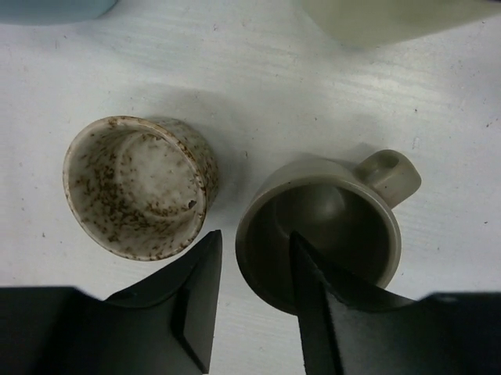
<question>Sideways distance, fingertips to the small grey-brown ceramic cup near (139, 176) in millimetres? Format: JSON Use signs: + is right.</question>
<answer>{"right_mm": -66}</answer>
<question>How far forward of the tool tip is the small grey-brown ceramic cup near (139, 176), along the tool axis in millimetres? Format: JSON</question>
<answer>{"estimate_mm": 39}</answer>
<question>L/R offset to the light blue cup near (25, 12) from the tips in millimetres? Format: JSON Count right as positive.</question>
<answer>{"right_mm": -88}</answer>
<question>What's the depth of the light blue cup near (25, 12) in this frame in millimetres? Format: JSON</question>
<answer>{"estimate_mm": 117}</answer>
